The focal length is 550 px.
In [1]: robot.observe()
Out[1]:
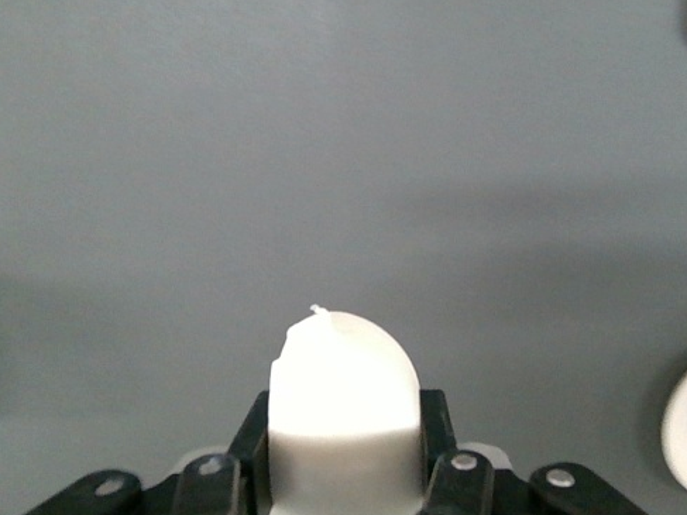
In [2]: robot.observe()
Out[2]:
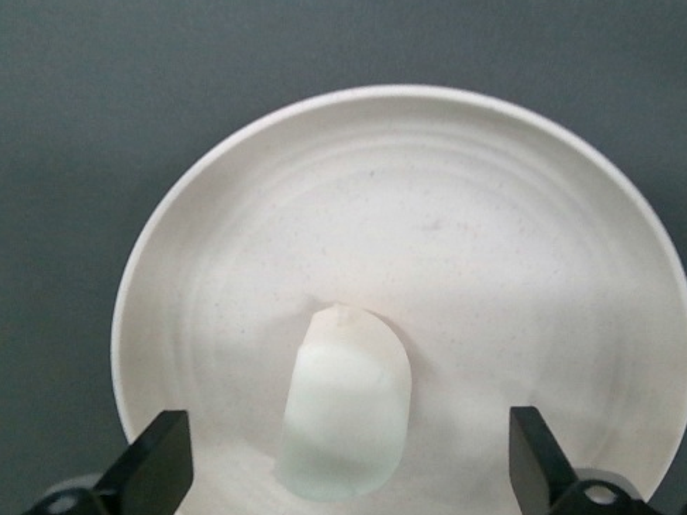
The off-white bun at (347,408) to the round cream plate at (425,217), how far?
7 cm
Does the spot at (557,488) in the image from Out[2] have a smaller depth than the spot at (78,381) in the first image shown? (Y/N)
Y
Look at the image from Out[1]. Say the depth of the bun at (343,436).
14 cm
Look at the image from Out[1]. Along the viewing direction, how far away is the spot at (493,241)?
49 cm
